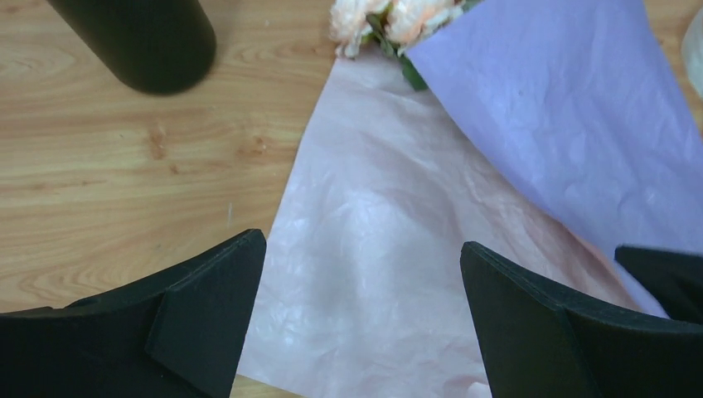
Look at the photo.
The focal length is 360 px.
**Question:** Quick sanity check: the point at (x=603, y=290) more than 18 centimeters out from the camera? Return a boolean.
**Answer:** True

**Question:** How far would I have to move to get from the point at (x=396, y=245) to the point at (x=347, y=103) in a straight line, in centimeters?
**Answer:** About 13.9 centimeters

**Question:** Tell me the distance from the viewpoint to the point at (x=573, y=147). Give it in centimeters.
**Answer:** About 29.1 centimeters

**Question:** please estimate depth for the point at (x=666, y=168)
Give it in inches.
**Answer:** About 12.2 inches

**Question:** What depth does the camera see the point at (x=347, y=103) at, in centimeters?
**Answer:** About 33.5 centimeters

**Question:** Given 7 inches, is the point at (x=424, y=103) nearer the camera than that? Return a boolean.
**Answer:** False

